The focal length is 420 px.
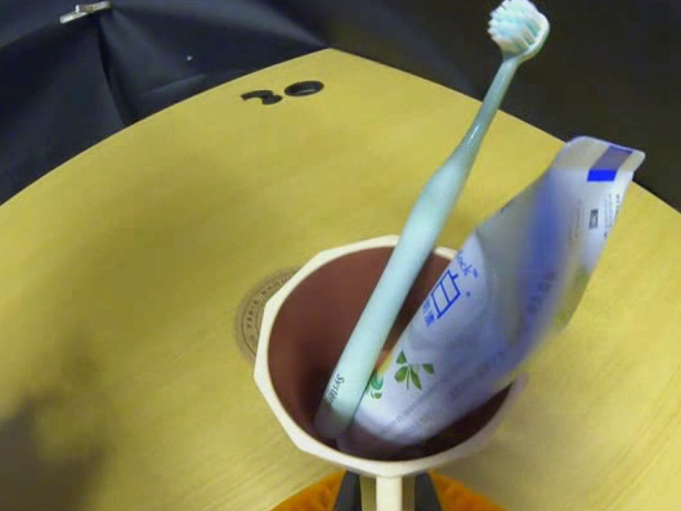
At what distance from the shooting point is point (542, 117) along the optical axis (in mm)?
380

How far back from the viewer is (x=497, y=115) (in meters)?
0.423

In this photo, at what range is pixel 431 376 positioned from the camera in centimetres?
9.6

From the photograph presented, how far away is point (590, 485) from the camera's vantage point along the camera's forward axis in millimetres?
156

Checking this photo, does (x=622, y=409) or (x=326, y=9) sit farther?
(x=326, y=9)

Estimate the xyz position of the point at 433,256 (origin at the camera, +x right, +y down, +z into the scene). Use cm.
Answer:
(2.7, 0.0, 12.1)

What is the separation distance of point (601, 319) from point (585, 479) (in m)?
0.119

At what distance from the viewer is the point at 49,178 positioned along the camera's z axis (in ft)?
1.638

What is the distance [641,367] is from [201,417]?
27.8cm

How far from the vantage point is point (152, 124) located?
1.801 ft

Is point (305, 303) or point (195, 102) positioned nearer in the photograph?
point (305, 303)

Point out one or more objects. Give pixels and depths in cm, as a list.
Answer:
- round table (98,357): 27.0 cm
- toothpaste (511,292): 7.9 cm
- coaster (250,312): 28.0 cm
- toothbrush (433,214): 11.8 cm
- cup (276,382): 10.3 cm

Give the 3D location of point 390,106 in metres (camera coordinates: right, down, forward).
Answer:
(0.056, -0.206, 0.468)

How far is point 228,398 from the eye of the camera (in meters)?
0.234

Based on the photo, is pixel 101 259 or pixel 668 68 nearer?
pixel 668 68

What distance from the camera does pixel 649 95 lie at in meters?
0.247

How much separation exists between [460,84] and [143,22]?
0.696m

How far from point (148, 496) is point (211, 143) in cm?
41.8
